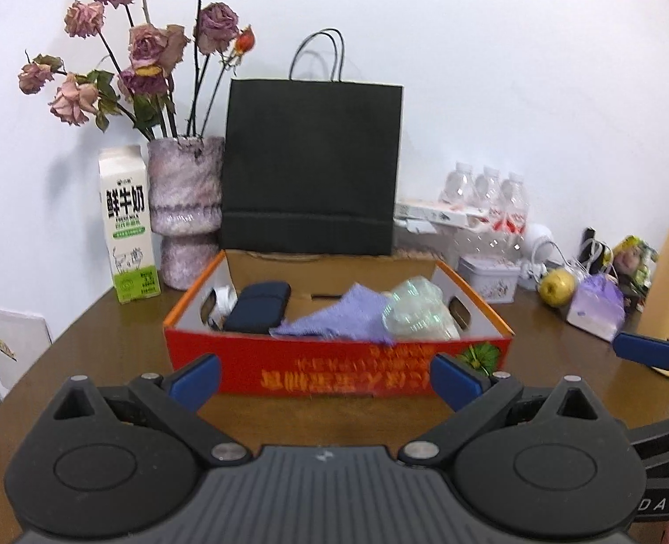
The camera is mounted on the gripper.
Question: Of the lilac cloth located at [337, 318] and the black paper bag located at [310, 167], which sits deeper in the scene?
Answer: the black paper bag

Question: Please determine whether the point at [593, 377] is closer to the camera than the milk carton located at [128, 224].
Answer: yes

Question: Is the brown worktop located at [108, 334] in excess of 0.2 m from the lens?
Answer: yes

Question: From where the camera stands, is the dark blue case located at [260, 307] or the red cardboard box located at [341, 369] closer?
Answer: the red cardboard box

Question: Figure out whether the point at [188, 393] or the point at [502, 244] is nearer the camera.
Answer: the point at [188, 393]

